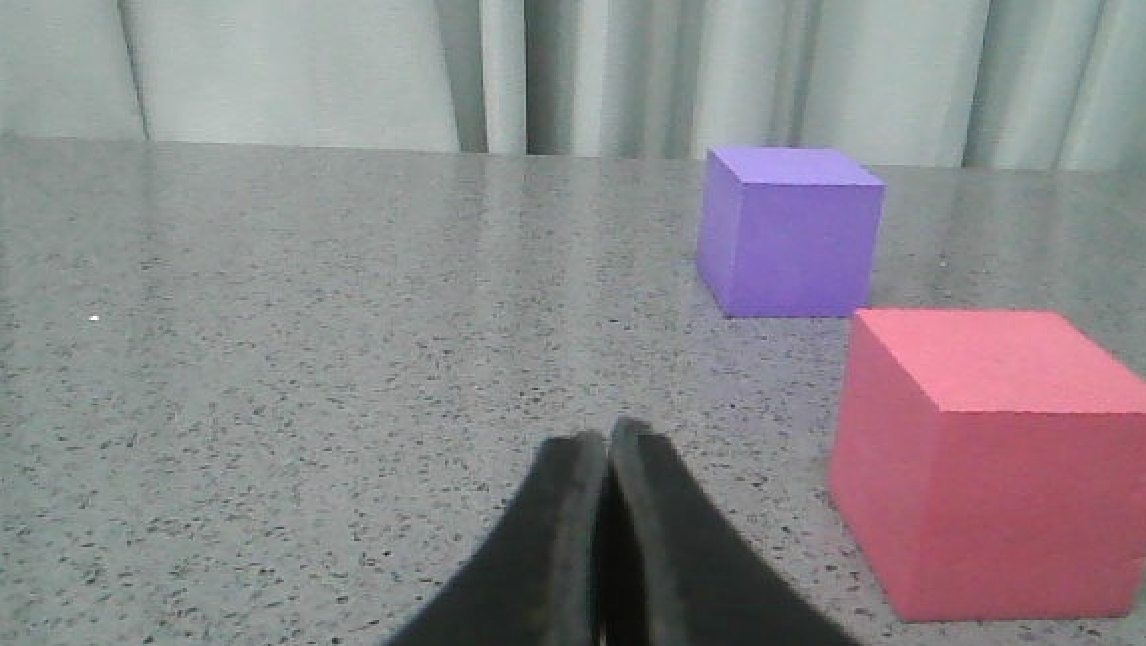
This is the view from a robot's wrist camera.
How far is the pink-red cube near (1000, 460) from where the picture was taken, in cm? 22.6
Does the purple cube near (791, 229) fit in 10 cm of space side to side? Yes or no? Yes
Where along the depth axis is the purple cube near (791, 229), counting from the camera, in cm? 40.1
